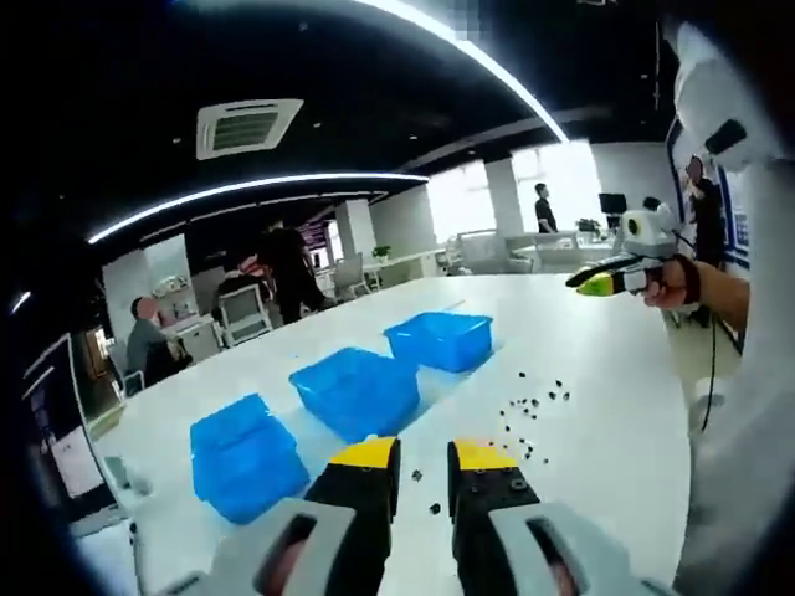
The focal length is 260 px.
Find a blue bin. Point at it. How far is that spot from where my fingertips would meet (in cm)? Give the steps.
Where the fingertips would meet: pixel (410, 423), depth ≈ 12.4 cm
Blue bin: pixel (451, 342), depth ≈ 37.3 cm
Ahead = object depth − fingertip depth = 37.3 − 12.4 = 24.9 cm
Right of the fingertips ≈ 5.4 cm
Down from the fingertips ≈ -2.2 cm
Straight-line distance = √(ahead² + right² + down²) = √(24.9² + 5.4² + (-2.2)²) = 25.6 cm
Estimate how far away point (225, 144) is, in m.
1.553
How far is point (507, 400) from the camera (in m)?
0.298
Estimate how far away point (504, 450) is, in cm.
22.3
